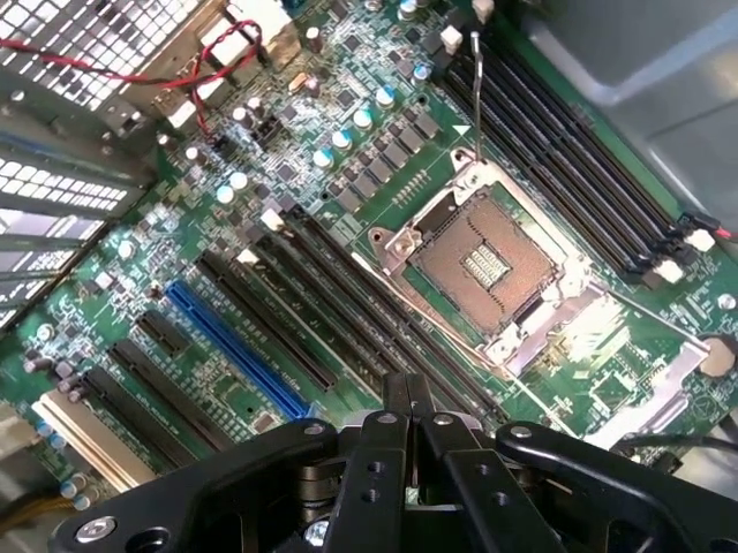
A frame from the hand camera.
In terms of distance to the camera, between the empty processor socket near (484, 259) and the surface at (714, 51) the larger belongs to the empty processor socket near (484, 259).
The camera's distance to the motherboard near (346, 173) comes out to 221 millimetres.
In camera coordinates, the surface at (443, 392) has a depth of 224 millimetres.
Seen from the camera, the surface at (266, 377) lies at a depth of 217 millimetres.
